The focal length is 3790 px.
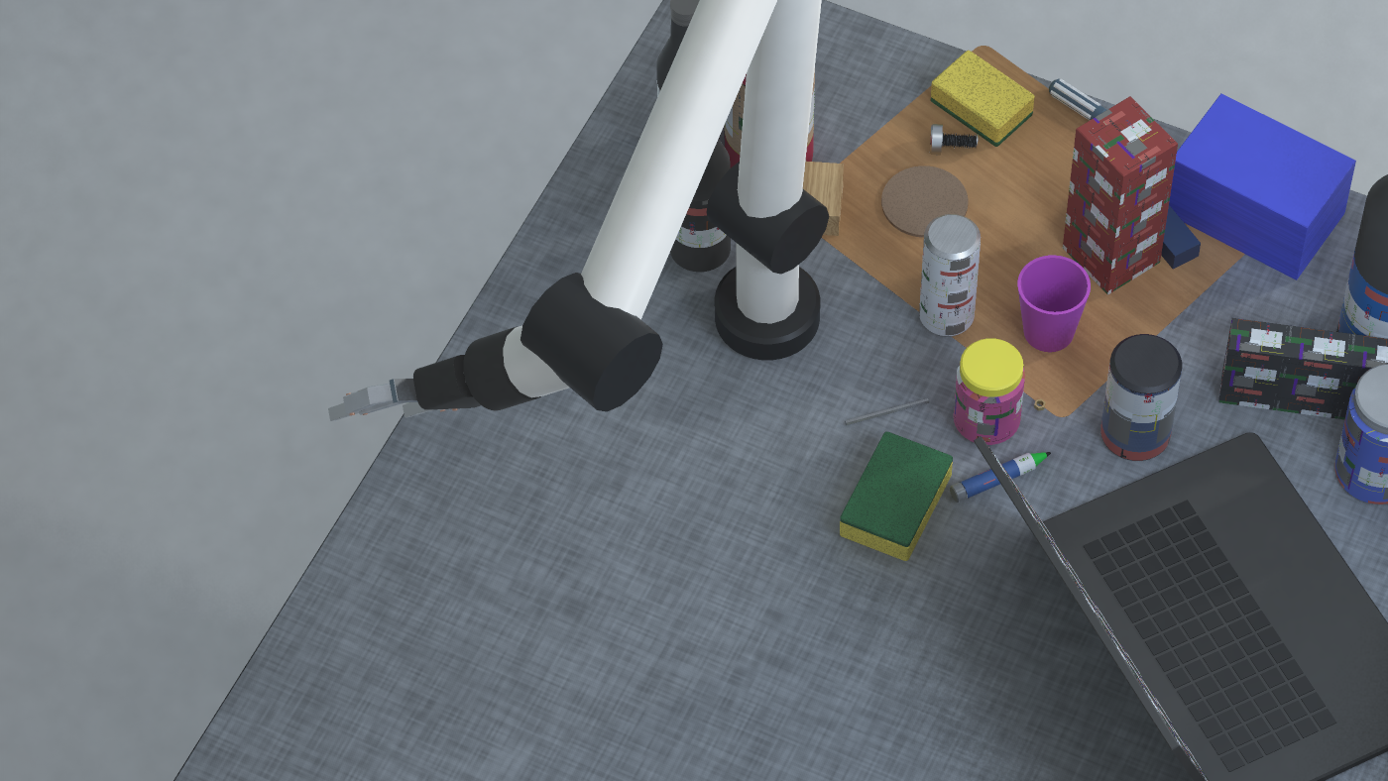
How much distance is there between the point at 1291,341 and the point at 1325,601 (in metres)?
0.247

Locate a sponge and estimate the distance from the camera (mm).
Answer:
(982,98), 3758 mm

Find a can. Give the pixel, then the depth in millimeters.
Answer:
(1140, 396), 3463 millimeters

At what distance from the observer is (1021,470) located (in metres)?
3.538

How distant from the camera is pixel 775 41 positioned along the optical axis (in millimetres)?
3280

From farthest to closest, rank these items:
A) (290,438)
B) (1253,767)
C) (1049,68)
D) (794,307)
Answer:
(1049,68) > (290,438) > (794,307) > (1253,767)

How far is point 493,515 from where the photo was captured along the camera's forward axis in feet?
11.591

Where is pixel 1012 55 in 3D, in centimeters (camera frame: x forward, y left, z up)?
(461.4, -38.8, 40.7)

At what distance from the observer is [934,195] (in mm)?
3727

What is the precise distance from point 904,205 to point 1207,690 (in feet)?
1.991

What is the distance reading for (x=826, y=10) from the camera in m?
3.866

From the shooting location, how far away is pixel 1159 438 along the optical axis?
11.579 ft

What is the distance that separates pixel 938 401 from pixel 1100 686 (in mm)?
338

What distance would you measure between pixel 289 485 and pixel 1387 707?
1.410m

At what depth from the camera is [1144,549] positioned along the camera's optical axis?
3487 millimetres

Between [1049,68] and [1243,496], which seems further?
[1049,68]

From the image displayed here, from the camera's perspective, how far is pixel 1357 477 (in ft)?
11.474

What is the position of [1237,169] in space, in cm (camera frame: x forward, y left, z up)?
(363.6, -52.2, 21.2)
